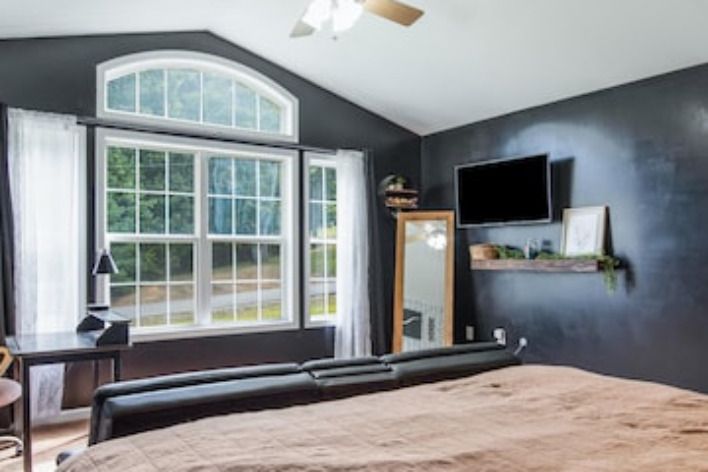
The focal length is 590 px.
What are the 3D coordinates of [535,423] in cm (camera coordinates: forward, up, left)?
(167, -53, -51)

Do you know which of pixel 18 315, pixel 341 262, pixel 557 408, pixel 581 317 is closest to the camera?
pixel 557 408

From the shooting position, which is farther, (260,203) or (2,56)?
(260,203)

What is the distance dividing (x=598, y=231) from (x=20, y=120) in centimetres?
408

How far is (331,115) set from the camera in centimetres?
541

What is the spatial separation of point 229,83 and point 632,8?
3.01 m

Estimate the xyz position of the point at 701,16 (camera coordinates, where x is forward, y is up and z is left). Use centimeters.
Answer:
(336, 120, -190)

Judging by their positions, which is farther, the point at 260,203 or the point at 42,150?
the point at 260,203

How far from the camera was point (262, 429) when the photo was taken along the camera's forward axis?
5.16 ft

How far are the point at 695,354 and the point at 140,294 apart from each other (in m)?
3.90

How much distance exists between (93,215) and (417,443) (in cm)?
350

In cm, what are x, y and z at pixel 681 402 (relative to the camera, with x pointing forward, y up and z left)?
(191, -53, -104)

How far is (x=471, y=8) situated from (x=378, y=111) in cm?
198

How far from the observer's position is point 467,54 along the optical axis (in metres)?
4.28

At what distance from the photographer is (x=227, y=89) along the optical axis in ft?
16.1

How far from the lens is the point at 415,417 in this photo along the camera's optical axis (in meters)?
1.71

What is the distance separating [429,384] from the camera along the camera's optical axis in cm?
236

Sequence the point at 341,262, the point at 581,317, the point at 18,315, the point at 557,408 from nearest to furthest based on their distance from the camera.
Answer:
the point at 557,408 < the point at 18,315 < the point at 581,317 < the point at 341,262

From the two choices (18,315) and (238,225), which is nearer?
(18,315)

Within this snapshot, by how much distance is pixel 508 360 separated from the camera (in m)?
2.82

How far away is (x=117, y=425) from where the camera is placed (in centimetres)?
196

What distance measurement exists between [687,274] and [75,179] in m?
4.16

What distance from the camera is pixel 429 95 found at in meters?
5.07
